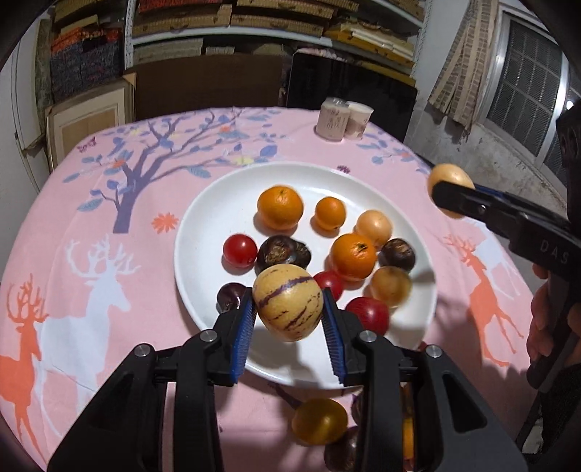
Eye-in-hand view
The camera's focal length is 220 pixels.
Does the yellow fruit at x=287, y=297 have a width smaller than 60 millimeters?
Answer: Yes.
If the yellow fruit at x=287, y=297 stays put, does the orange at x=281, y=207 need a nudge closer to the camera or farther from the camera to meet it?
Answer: Closer.
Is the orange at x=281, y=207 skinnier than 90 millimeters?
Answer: Yes.
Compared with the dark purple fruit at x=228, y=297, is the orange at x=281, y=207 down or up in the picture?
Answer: Up.
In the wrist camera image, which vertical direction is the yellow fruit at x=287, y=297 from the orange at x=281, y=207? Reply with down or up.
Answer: Down.
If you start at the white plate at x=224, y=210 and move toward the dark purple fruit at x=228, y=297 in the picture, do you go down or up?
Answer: Down.
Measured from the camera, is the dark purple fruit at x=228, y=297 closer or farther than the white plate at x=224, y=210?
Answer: Closer.
